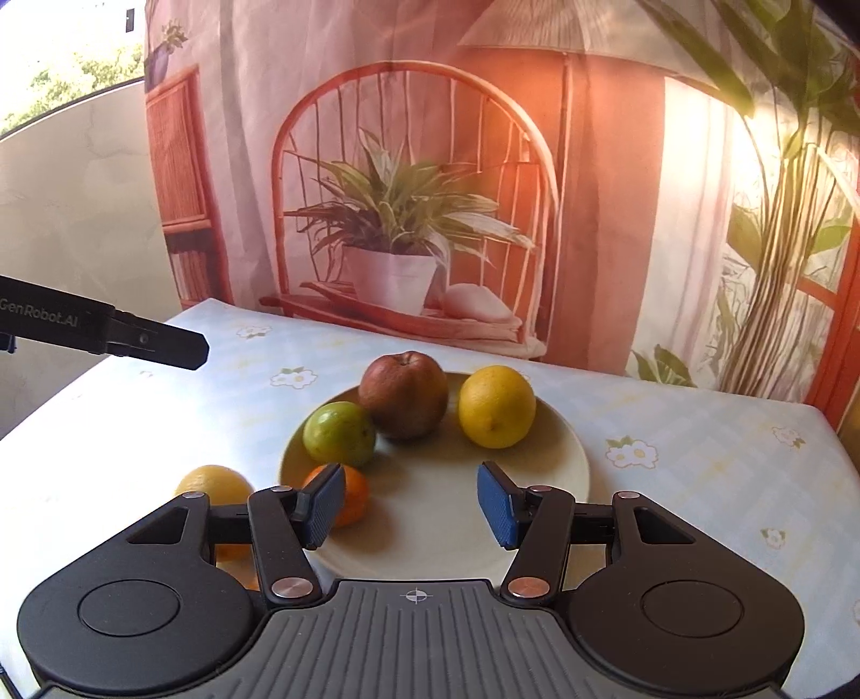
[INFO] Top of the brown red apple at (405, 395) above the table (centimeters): 6.0
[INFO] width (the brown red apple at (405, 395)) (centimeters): 6.2
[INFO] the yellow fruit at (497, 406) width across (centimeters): 5.3
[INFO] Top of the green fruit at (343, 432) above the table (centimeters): 4.7
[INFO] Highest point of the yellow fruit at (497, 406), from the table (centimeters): 5.6
